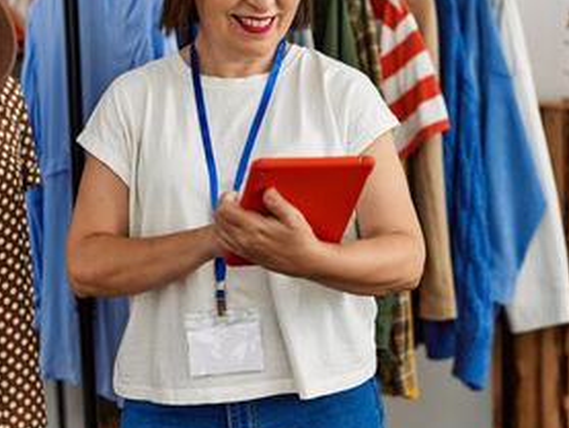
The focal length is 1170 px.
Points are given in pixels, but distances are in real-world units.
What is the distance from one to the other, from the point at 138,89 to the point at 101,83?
61cm

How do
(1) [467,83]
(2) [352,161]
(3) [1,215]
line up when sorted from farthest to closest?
1. (1) [467,83]
2. (3) [1,215]
3. (2) [352,161]

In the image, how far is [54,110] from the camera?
2.17m

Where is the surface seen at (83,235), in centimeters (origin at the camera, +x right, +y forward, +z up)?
(-25, 146, -3)

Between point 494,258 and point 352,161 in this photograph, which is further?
point 494,258

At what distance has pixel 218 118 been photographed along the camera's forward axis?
4.77ft

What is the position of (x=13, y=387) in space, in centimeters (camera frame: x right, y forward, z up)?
(-44, 191, -28)

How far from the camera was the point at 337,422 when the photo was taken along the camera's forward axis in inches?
56.4

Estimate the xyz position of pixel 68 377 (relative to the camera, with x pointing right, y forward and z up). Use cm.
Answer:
(-40, 219, -30)

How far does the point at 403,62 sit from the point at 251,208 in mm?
944

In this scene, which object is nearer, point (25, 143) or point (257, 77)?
point (257, 77)

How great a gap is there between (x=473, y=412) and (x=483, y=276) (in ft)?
2.48

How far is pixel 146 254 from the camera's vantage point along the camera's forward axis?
4.55ft

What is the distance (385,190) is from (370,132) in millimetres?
76

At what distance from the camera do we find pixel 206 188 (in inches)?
56.5

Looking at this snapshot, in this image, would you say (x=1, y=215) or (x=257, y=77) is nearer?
(x=257, y=77)

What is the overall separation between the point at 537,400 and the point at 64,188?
1155mm

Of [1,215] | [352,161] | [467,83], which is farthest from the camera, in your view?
[467,83]

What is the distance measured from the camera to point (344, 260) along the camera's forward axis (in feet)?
4.40

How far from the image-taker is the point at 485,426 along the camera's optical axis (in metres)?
2.90

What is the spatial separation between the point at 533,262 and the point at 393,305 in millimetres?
384

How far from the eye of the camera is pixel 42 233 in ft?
7.32

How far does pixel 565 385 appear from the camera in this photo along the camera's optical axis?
2.52 m
